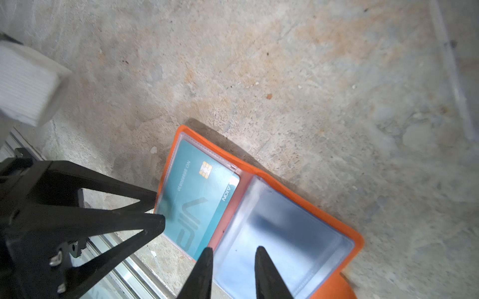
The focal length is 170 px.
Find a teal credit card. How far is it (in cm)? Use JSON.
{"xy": [200, 185], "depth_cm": 13.1}
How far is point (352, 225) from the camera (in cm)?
10.4
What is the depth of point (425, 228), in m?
0.090
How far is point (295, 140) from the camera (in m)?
0.111
